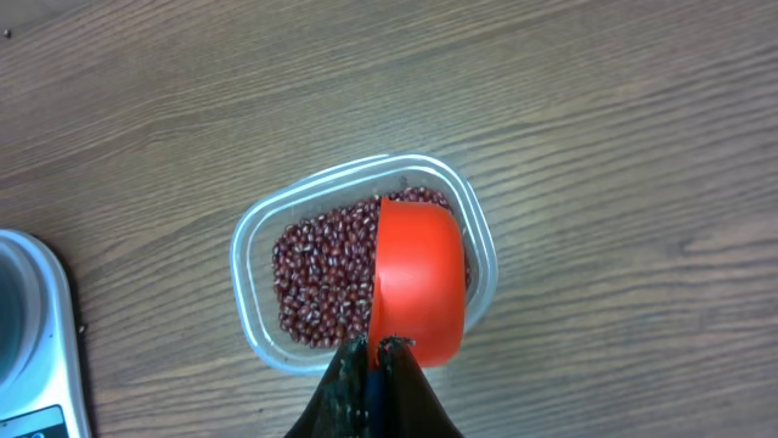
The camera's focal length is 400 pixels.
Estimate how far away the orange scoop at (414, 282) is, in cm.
13.2
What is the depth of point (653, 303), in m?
0.277
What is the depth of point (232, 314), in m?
0.322
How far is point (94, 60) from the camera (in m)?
0.386
